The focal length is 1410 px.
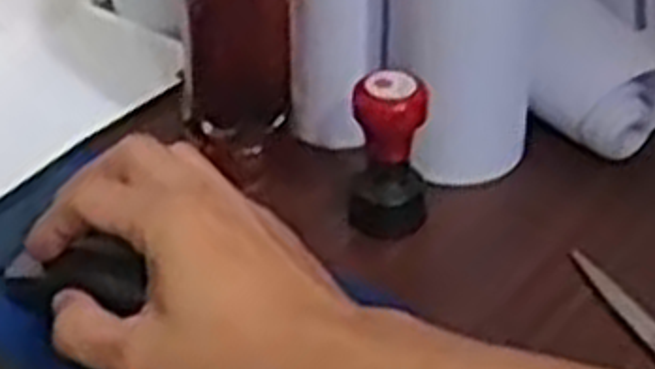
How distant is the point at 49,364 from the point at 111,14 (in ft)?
1.043

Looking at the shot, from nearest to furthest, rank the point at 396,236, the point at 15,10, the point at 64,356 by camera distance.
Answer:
the point at 64,356 → the point at 396,236 → the point at 15,10

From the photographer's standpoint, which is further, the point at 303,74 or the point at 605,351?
the point at 303,74

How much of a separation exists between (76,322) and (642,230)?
294mm

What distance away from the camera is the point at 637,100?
0.703 m

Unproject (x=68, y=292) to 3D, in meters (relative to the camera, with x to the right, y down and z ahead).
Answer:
(-0.106, 0.044, 0.583)

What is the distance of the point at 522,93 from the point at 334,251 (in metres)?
0.126

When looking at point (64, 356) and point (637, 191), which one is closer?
point (64, 356)

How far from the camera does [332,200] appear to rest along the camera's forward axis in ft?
2.222

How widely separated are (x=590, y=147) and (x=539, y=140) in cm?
2.6

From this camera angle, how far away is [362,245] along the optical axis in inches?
26.48

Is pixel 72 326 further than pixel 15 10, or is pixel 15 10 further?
pixel 15 10

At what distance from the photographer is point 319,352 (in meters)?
0.527

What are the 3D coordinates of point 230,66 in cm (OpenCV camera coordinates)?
(-4.6, -5.6, 66.9)

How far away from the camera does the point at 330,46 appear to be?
0.698m

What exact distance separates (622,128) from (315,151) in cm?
15.5

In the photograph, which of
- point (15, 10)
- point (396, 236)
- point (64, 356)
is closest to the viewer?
point (64, 356)

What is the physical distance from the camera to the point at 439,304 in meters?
0.671

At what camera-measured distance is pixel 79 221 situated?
579mm

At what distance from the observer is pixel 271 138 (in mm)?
700

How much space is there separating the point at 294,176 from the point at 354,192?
4.5 cm

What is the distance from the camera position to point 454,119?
0.711 meters

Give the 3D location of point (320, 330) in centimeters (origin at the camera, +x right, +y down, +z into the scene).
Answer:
(-0.2, 5.5, 53.2)
